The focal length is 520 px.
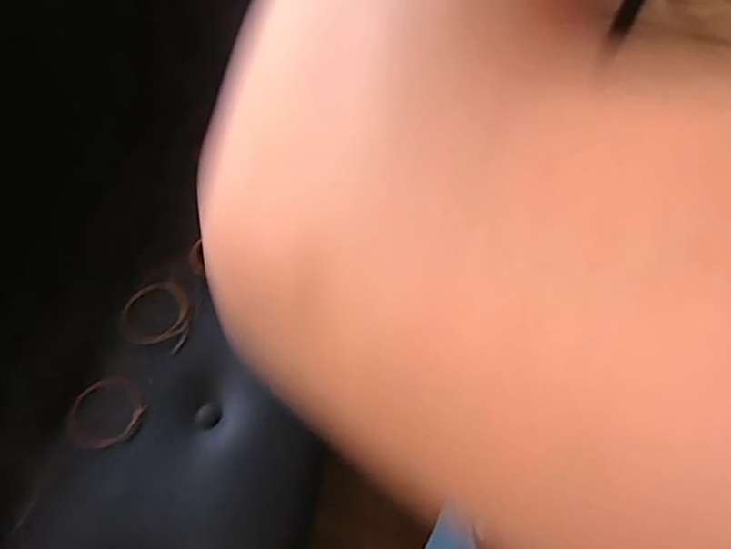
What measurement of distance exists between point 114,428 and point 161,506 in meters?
0.079

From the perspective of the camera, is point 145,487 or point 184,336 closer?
point 145,487

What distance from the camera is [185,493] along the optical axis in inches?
17.20

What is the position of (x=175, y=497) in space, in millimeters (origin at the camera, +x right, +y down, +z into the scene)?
(-158, 185, 434)

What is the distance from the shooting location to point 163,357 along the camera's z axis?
47.2 centimetres

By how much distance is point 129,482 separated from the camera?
42.8 centimetres

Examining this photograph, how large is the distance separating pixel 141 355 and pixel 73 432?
0.275 ft

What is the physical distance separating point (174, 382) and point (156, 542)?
128 millimetres

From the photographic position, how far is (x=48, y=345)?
487mm

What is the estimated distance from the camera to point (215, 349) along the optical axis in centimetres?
48.2

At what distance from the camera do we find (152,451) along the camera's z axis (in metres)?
0.442

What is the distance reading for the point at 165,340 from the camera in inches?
18.81

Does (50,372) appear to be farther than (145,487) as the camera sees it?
Yes

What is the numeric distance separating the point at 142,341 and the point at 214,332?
63mm

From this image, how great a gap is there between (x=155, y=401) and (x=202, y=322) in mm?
80

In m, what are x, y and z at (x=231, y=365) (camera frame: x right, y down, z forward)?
(-0.123, 0.084, 0.481)

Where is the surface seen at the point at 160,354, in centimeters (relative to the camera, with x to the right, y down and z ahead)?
(-18.5, 7.2, 47.1)

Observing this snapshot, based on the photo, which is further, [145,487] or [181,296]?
[181,296]

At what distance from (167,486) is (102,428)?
7.8 centimetres

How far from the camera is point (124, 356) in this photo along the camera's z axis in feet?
1.549

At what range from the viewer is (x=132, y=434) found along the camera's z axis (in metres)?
0.447
